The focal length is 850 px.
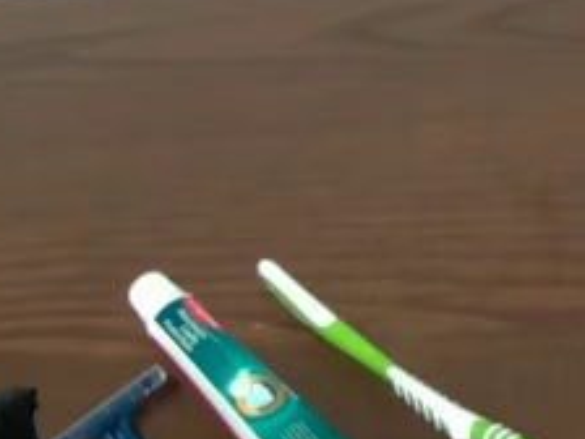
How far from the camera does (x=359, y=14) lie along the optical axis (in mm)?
538

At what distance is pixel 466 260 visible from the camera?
1.151 feet

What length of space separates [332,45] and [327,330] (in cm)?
23.7

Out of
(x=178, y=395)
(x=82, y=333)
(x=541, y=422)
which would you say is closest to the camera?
(x=541, y=422)

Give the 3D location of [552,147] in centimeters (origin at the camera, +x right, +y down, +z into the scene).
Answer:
(12.6, -3.4, 40.0)

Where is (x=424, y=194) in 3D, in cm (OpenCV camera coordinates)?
(6.1, -1.1, 38.9)

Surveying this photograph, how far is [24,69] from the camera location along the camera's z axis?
541 millimetres

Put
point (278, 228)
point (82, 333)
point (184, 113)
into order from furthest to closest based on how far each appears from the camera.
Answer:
1. point (184, 113)
2. point (278, 228)
3. point (82, 333)

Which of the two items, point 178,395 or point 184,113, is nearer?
point 178,395

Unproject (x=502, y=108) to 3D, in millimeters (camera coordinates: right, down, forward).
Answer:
(110, -58, 432)

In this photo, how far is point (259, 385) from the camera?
0.298 m

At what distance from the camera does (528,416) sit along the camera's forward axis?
28.7cm

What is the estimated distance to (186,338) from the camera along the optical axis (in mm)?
320

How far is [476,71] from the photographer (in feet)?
1.521

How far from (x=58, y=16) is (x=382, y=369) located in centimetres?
39.2

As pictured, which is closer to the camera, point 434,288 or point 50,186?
point 434,288

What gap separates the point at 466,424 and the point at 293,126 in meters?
0.212

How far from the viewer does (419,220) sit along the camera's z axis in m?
0.375

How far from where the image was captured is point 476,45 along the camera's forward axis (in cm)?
48.7

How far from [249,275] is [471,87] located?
171 millimetres

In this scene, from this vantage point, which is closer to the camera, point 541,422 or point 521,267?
point 541,422

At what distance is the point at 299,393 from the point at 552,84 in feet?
0.758

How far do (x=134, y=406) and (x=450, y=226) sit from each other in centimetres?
14.6
